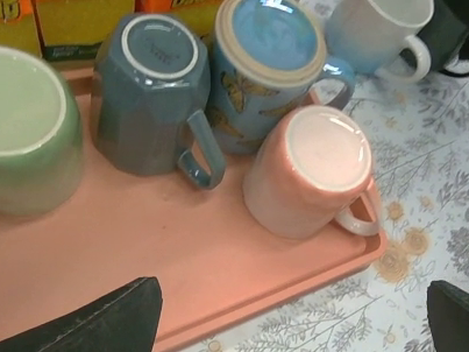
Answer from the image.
(1) Relative to the tray at (15, 274), where is the pink mug at (310, 173) along the camera's left/right, up/down and forward/back axes? [mm] Use signs: + is right and up and forward. Format: JSON
Solution: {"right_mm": 208, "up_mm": 72, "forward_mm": 11}
(2) Is the tray at (15, 274) sitting left or right of the handle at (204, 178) in the photo? Format: JSON
Solution: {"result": "left"}
(3) Answer up or down. In the frame, which way is the handle from the tray at (15, 274)? Format: JSON
Solution: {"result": "up"}
(4) If we drive the gripper forward 100 mm, do the fingertips go past the point where they'd be even with the handle? Format: JSON
Solution: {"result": false}
